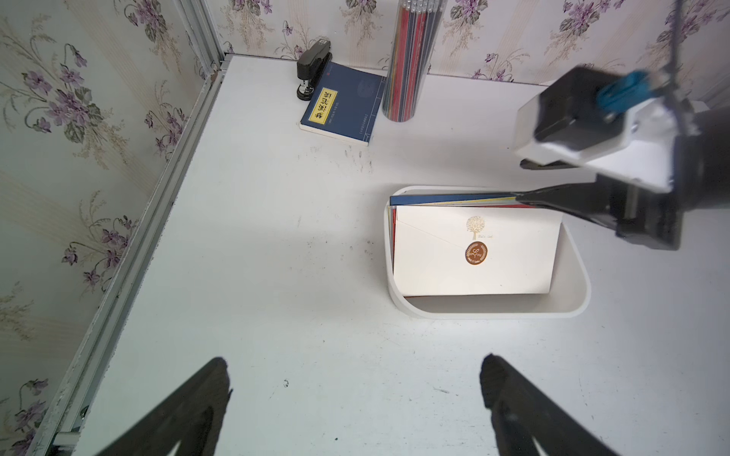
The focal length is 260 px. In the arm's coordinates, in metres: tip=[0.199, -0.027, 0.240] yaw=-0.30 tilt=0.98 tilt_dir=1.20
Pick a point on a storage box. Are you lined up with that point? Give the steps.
Storage box: pixel (564, 303)
Where the gripper would land if it went straight down: (343, 374)
Offset right in the picture ≈ 0.280 m
Offset up in the picture ≈ 0.073 m
Picture right, in the arm's axes = (cos(yaw), sin(yaw)) = (cos(-0.30), sin(-0.30)) = (0.955, -0.296)
Picture up, in the arm's axes = (-sin(yaw), cos(yaw)) = (0.296, 0.955)
Move = offset right × picture right + offset up × picture up = 0.280 × (0.955, -0.296) + 0.073 × (0.296, 0.955) = (0.289, -0.013) m
Target = tip + move = (0.199, -0.027) + (0.289, -0.013) = (0.488, -0.040) m
Length of the move = √(0.289² + (-0.013)²) = 0.289 m
Lined up (within 0.02 m)? 0.289 ≥ 0.02, so no
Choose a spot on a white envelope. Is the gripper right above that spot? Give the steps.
White envelope: pixel (434, 269)
Where the gripper would land if it went straight down: (343, 374)
Offset right in the picture ≈ 0.110 m
Offset up in the picture ≈ 0.106 m
Picture right, in the arm's axes = (cos(yaw), sin(yaw)) = (cos(-0.30), sin(-0.30)) = (0.955, -0.296)
Picture up, in the arm's axes = (-sin(yaw), cos(yaw)) = (0.296, 0.955)
Move = offset right × picture right + offset up × picture up = 0.110 × (0.955, -0.296) + 0.106 × (0.296, 0.955) = (0.136, 0.069) m
Target = tip + move = (0.199, -0.027) + (0.136, 0.069) = (0.335, 0.042) m
Length of the move = √(0.136² + 0.069²) = 0.153 m
Lined up (within 0.02 m)? 0.153 ≥ 0.02, so no
